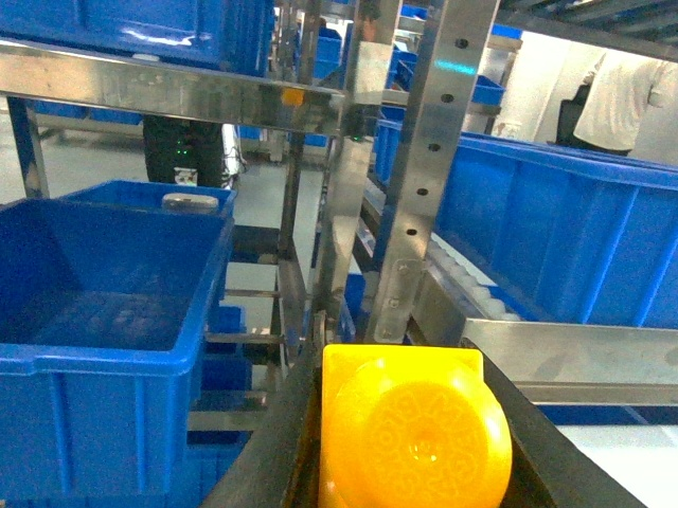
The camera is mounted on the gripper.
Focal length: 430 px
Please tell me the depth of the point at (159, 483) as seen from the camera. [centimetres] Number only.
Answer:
39.9
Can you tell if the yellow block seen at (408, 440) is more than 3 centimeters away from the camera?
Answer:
yes
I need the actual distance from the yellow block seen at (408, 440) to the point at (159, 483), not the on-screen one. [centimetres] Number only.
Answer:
42.3
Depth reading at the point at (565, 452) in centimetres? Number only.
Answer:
6.5
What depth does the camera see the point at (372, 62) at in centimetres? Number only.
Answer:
45.1
